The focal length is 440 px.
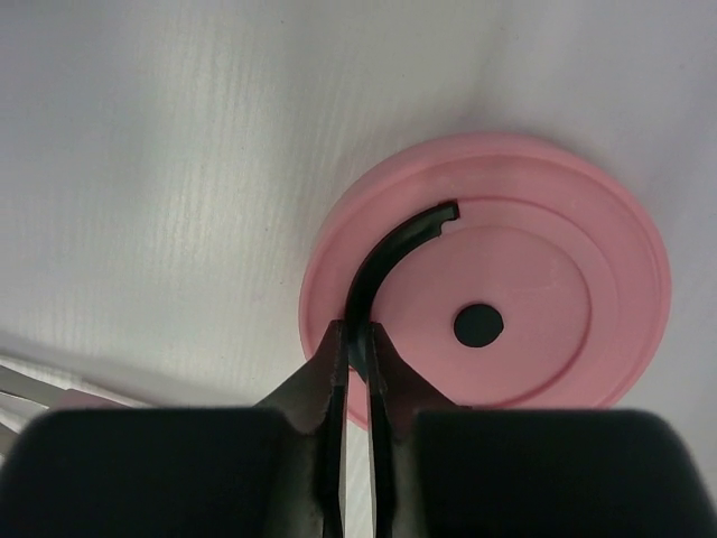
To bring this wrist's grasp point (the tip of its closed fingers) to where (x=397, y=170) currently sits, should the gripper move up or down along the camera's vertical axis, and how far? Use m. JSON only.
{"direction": "up", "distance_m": 0.052}

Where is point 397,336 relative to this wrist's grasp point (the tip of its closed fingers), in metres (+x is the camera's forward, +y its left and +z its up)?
(0.016, -0.015, -0.004)

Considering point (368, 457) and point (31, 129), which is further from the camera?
point (31, 129)

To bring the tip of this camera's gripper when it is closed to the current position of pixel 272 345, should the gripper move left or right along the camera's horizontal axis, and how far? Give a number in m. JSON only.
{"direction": "left", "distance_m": 0.035}

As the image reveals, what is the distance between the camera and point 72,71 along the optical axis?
134 millimetres

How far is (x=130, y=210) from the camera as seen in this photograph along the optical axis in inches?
6.06

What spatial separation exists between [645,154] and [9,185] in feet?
0.702

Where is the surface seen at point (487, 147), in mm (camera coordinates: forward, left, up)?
(132, -38, 38)

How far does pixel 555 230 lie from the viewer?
144 mm

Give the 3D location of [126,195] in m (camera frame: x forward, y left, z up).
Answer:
(0.151, 0.082, 0.027)

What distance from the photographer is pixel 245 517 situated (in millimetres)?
29

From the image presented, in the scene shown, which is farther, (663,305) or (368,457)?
(663,305)

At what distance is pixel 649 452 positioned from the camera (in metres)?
0.032

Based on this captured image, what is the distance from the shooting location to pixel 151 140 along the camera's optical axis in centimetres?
14.3

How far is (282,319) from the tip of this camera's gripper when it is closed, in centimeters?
3.7

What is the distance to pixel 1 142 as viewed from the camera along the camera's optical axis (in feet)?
0.475

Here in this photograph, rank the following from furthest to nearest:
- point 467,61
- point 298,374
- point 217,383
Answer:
point 217,383 > point 467,61 > point 298,374

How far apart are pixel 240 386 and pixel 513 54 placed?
0.522ft

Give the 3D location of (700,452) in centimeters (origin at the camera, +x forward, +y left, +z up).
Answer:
(19.3, -15.0, -7.9)

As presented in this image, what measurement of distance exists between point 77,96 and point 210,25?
5.0 cm

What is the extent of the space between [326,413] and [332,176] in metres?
0.091

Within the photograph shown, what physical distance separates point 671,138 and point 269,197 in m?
0.130

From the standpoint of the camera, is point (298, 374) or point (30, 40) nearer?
point (298, 374)

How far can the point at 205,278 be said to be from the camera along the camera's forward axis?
0.164 m

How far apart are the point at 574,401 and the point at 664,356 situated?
40mm

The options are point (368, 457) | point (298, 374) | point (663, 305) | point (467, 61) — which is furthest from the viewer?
point (663, 305)

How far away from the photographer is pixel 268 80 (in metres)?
0.133
